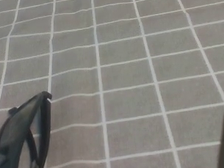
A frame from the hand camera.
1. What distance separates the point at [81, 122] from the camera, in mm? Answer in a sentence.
The depth of the point at [81, 122] is 369 millimetres.
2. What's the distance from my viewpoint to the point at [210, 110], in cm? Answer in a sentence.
From the viewpoint of this photo, the point at [210, 110] is 36.0 centimetres away.
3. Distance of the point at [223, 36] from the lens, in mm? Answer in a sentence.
Relative to the camera, the point at [223, 36] sits at a depth of 439 millimetres.
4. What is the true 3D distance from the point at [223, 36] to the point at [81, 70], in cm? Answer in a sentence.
The point at [81, 70] lies at a distance from the point at [223, 36] of about 14.2 centimetres.
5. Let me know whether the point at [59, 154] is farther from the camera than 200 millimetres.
yes
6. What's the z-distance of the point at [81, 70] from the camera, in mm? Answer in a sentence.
The distance between the lens and the point at [81, 70] is 429 millimetres.
